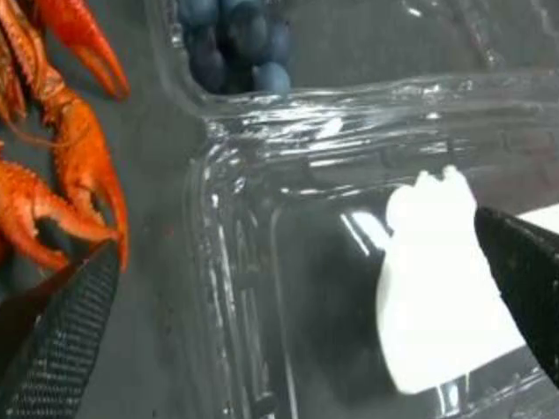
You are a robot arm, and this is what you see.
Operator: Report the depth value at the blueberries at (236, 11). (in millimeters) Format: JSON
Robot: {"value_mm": 180}
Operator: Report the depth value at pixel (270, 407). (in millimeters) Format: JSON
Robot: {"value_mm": 148}
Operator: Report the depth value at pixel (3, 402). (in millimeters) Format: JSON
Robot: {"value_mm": 71}
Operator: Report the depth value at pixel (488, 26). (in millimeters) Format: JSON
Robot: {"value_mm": 265}
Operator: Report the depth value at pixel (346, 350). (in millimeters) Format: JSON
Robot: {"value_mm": 164}
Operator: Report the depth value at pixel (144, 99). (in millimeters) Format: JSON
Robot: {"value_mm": 178}
